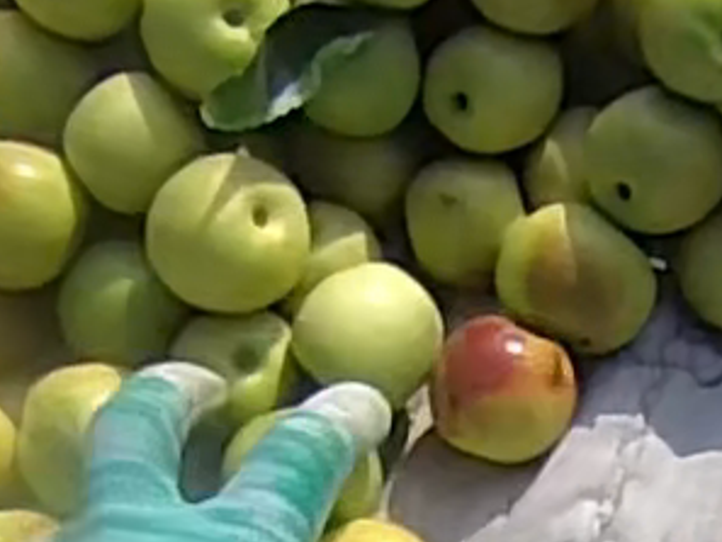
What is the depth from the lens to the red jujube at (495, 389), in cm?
41.3
